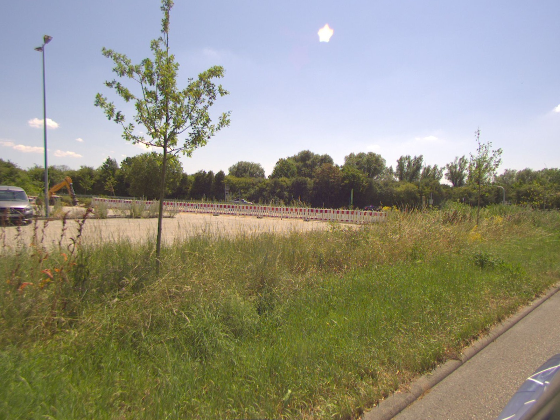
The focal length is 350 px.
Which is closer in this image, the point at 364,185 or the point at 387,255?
the point at 387,255

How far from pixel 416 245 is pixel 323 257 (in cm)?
206

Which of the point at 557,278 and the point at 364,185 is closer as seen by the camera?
the point at 557,278

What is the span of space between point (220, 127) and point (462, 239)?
292 inches

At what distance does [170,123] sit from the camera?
485cm

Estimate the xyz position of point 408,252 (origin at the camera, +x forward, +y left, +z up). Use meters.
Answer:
(7.51, -2.71, -0.86)

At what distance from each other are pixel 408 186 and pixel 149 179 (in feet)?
175

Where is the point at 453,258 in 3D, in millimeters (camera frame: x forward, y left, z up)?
(8218, -3960, -1064)

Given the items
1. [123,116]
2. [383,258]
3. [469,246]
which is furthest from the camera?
[469,246]

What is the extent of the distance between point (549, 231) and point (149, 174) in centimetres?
4359

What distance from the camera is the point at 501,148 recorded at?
51.8 ft

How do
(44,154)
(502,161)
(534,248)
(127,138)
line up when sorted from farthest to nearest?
(44,154) → (502,161) → (534,248) → (127,138)

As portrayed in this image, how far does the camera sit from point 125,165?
4835cm

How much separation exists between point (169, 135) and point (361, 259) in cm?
399

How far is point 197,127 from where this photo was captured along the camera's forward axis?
5.11 m

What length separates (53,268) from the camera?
5.04 metres

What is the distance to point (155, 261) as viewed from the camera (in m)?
6.43

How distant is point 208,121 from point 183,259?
2766 millimetres

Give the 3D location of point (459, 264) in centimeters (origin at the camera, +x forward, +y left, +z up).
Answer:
(746, -372, -109)

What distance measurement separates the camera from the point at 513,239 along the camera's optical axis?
40.6ft

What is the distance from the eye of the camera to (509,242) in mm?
10928

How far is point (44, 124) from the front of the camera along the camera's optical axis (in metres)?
20.2

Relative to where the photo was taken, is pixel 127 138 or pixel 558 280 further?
pixel 558 280
